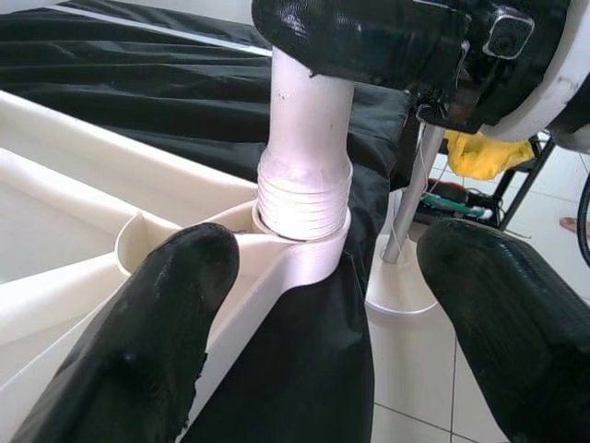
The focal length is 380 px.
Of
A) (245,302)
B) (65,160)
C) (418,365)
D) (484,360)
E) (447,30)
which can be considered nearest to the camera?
(484,360)

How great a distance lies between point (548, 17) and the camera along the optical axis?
0.105m

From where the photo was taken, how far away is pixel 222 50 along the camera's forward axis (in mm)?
458

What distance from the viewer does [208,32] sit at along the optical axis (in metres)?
0.509

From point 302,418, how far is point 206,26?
553 millimetres

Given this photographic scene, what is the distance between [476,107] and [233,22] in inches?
21.54

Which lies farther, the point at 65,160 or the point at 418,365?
the point at 418,365

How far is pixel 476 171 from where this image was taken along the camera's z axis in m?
0.872

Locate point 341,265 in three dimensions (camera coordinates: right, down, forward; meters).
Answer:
(0.022, 0.024, 0.218)

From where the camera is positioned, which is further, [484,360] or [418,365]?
[418,365]

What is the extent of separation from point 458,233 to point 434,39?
56mm

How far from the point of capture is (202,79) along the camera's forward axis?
368 mm

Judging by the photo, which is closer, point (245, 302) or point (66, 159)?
point (245, 302)

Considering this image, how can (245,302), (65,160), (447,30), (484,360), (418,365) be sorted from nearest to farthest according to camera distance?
1. (484,360)
2. (447,30)
3. (245,302)
4. (65,160)
5. (418,365)

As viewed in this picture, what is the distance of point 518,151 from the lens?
84.6cm

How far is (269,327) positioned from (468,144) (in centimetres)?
80.7

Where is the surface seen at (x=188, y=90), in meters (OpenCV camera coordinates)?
(-0.112, -0.129, 0.346)

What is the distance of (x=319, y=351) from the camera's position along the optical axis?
0.172 metres

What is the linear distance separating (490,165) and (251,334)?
85.6cm

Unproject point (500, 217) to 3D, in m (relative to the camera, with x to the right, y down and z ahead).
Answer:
(0.570, -0.023, 1.068)

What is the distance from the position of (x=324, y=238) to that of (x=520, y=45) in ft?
0.391

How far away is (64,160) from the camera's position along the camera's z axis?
0.776 feet

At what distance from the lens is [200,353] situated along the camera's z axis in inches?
3.01
